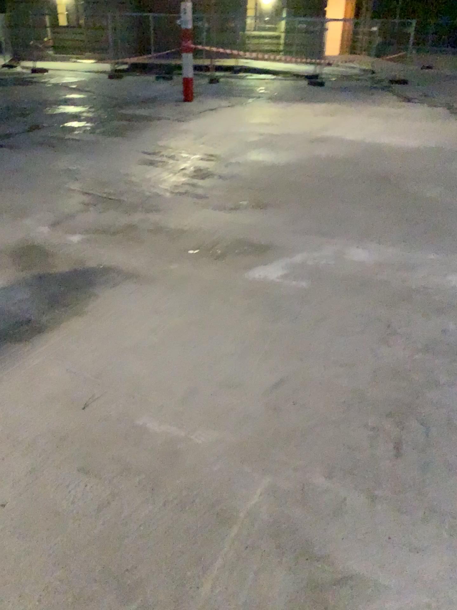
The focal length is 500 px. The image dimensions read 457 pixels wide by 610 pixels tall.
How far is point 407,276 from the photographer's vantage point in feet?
11.3

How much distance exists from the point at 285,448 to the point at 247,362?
0.60m

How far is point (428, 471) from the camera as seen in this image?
1.83 meters

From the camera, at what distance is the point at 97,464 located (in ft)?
5.96

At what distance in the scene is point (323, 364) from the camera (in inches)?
96.3

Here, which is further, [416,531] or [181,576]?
[416,531]

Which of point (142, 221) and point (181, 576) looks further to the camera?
point (142, 221)

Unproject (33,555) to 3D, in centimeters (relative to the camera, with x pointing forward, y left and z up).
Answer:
(151, 58, -77)

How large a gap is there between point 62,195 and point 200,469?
11.5ft

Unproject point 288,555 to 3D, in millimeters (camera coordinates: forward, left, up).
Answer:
(1511, -182, -771)

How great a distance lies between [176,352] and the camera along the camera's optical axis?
2488 mm

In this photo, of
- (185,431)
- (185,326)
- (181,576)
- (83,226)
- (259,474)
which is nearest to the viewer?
(181,576)

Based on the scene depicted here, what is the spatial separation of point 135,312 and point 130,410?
2.82ft

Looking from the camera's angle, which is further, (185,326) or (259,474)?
(185,326)

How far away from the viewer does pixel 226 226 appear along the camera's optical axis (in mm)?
4160

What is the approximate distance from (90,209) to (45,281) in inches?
52.4

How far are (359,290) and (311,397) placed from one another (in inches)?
48.3

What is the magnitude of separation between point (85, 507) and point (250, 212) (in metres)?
3.24

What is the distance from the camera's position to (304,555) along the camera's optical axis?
1.51m

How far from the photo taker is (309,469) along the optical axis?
1.82m

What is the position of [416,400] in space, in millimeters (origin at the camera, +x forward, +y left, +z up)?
(2219, -834, -449)

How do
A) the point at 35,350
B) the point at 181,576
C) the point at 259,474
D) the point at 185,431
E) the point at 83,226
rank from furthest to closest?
1. the point at 83,226
2. the point at 35,350
3. the point at 185,431
4. the point at 259,474
5. the point at 181,576

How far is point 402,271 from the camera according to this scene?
353cm
